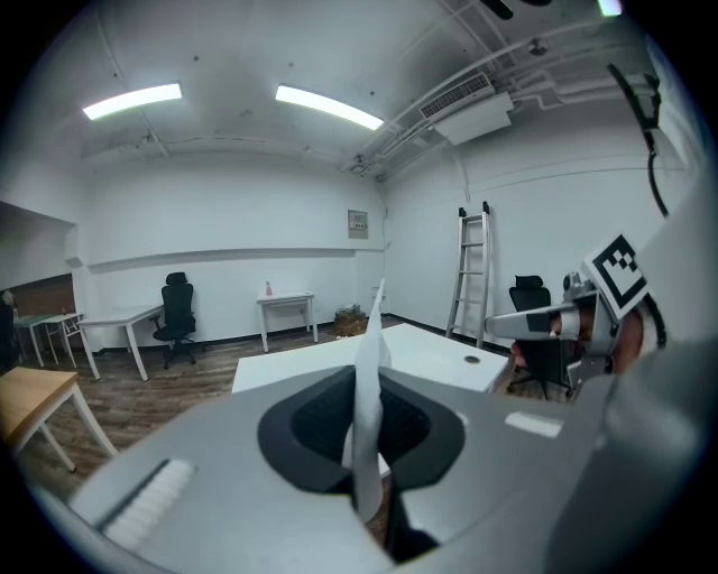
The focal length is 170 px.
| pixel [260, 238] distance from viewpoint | 7.2 feet |
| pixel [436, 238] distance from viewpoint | 7.5 feet |
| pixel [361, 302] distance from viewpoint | 10.3 feet |
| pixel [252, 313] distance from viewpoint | 7.4 feet |
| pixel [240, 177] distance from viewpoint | 6.2 feet |
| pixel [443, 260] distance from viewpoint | 7.3 feet |
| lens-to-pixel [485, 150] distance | 4.8 feet |
